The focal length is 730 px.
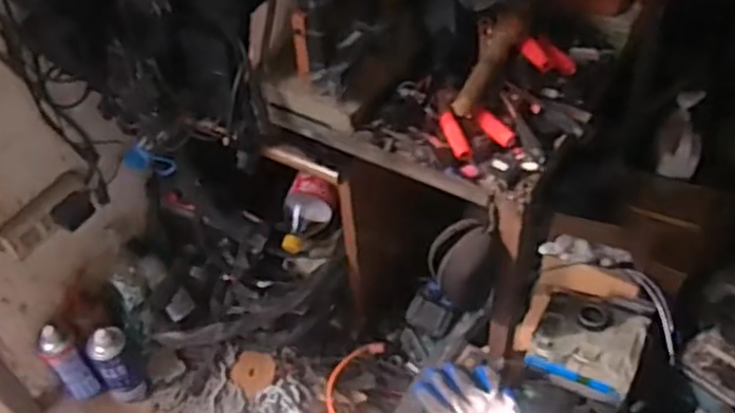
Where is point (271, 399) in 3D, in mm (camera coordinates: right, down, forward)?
(-164, 332, 1236)

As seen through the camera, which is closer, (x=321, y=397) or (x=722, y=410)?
(x=722, y=410)

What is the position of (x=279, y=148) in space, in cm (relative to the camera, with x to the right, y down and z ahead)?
(-12.1, -7.9, 102.1)

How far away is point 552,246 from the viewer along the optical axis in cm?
108.2

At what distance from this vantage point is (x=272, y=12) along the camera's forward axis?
917 mm

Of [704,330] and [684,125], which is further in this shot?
[684,125]

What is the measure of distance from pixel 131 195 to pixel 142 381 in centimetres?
32.7

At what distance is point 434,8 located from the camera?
3.295 feet

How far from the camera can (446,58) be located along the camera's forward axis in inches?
37.26

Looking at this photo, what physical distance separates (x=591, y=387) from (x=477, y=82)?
427 mm

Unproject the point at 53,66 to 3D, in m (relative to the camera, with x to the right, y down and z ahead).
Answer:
(-0.445, -0.197, 1.061)

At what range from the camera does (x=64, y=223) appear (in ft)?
3.678

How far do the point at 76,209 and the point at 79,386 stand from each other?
13.26 inches

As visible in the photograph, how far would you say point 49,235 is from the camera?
1121 mm

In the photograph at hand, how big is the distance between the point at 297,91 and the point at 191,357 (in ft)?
1.945

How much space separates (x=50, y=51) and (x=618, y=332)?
34.08 inches

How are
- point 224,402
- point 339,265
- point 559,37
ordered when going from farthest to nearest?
1. point 224,402
2. point 339,265
3. point 559,37

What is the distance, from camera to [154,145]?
44.66 inches

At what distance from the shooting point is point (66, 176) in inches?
46.24

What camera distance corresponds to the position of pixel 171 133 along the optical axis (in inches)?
45.43

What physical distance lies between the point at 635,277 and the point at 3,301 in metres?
0.960

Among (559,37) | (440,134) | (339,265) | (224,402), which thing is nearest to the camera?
(440,134)
